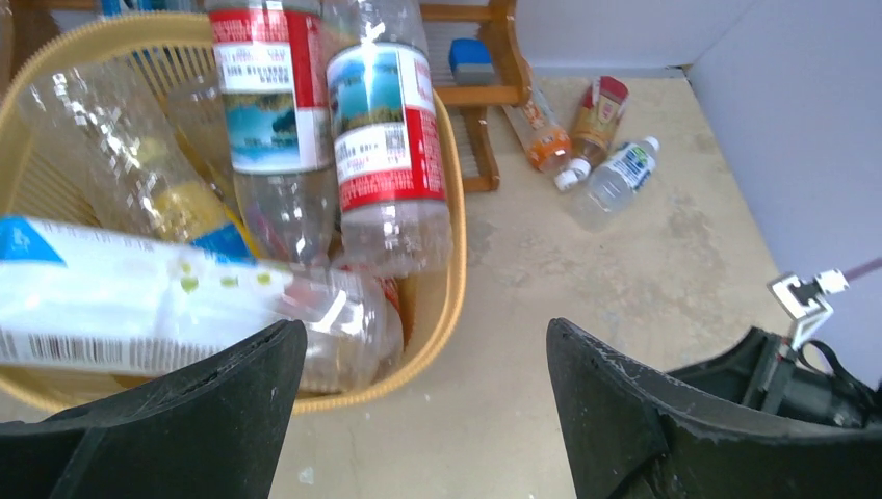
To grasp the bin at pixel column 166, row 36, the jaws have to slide left.
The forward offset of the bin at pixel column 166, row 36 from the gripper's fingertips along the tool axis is 207 mm.
